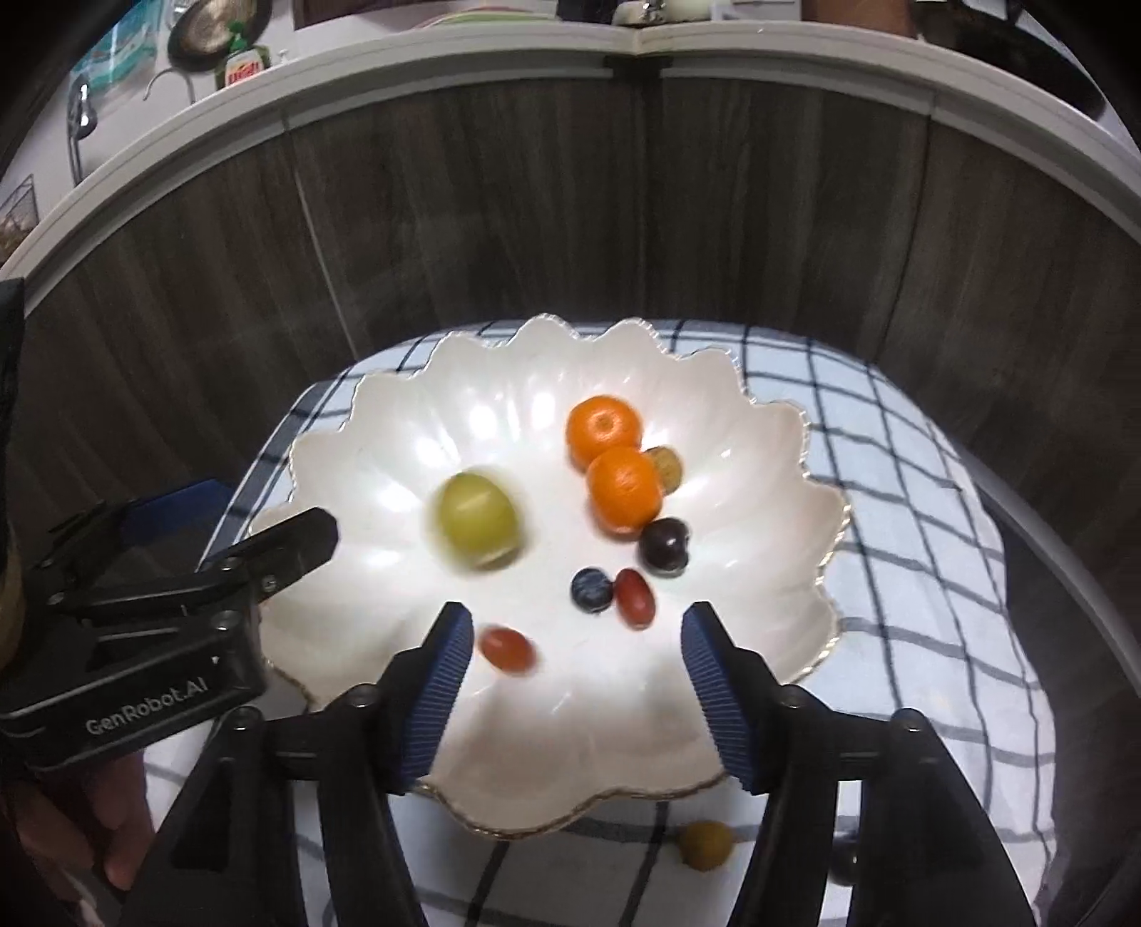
The position of the red oval fruit located at 632,590, relative to the large yellow-green round fruit located at 477,516 in the camera's left/right, up/down and forward/back directions, is 7.2 centimetres right, 3.4 centimetres down and 0.3 centimetres back.
The way the white scalloped shell-shaped dish located at 607,712 must go, vertically in the frame, to land at the large yellow-green round fruit located at 477,516 is up.
